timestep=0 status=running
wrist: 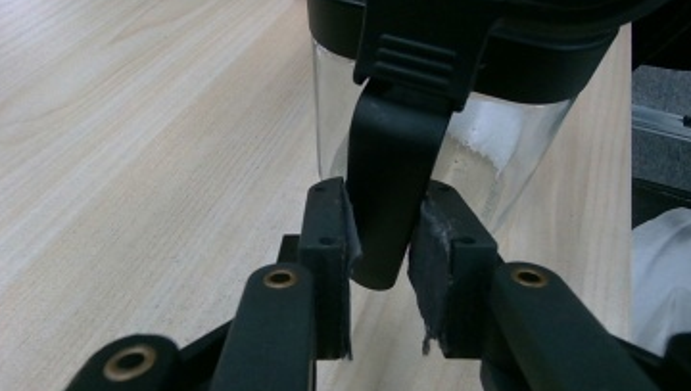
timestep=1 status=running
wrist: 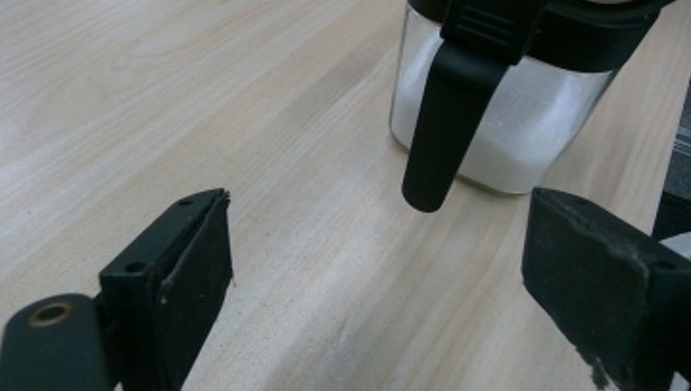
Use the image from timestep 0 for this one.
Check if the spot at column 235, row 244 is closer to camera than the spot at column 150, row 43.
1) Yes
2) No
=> 1) Yes
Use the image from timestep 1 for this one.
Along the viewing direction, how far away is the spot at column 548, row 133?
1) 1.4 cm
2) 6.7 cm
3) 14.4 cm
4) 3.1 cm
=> 3) 14.4 cm
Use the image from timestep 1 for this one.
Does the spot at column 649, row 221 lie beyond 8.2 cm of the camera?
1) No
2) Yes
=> 2) Yes
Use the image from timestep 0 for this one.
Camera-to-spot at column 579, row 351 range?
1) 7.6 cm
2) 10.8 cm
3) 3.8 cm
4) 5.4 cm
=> 4) 5.4 cm
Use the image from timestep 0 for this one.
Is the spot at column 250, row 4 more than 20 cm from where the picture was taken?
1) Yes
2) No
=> 1) Yes
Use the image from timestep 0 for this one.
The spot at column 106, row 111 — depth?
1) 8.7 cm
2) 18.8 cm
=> 2) 18.8 cm
